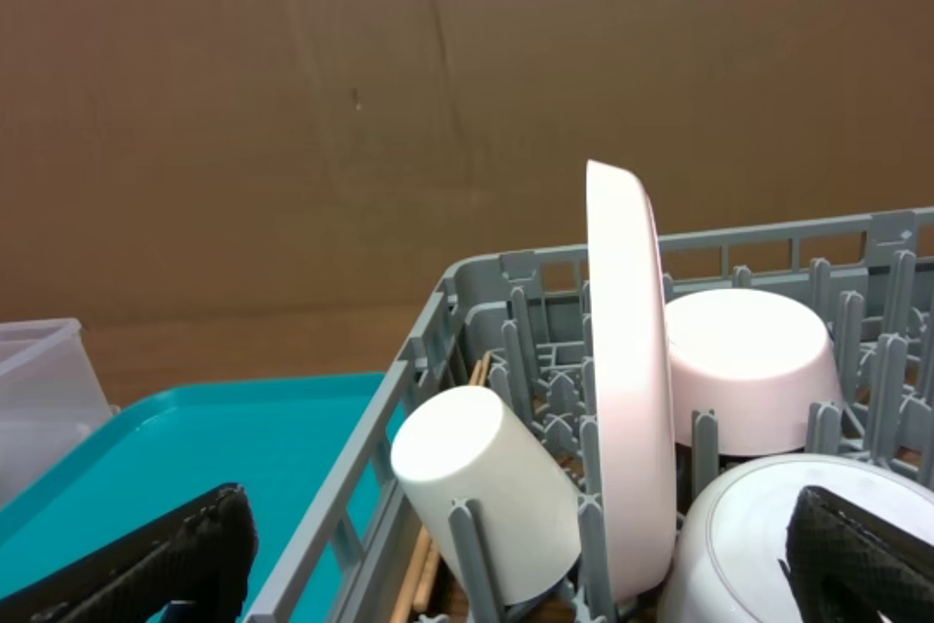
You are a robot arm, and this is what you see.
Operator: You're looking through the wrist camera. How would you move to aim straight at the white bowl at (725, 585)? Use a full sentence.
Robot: The alignment correction needed for the white bowl at (725, 585) in the tool frame is 0.063 metres right and 0.077 metres down.
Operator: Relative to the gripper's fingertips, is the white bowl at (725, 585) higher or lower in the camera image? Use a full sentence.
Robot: The white bowl at (725, 585) is lower in the camera image.
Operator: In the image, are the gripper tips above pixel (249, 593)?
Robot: Yep.
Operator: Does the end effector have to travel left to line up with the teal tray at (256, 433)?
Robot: Yep
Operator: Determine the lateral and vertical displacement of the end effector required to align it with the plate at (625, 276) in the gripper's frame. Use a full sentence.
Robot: For the TCP to aim directly at the plate at (625, 276), the required in-plane correction is 0.032 metres right and 0.009 metres up.
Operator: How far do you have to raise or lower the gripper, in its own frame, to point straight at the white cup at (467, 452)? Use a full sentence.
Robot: The TCP, moving up or down in the tool frame to center on the white cup at (467, 452), needs to go 0.081 metres down.
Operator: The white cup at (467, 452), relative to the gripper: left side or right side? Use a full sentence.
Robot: To center on the white cup at (467, 452), the arm must translate left.
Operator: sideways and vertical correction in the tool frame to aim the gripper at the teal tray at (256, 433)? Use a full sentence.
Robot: The in-plane displacement from the gripper axis to the teal tray at (256, 433) amounts to 0.219 metres left and 0.215 metres down.
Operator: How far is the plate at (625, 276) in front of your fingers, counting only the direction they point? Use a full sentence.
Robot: Looking down the gripper's axis, the fingertips are behind the plate at (625, 276) by 0.089 metres.
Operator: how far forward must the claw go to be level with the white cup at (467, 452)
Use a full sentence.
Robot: Along where the gripper points, the separation between its tips and the white cup at (467, 452) is 0.117 metres.
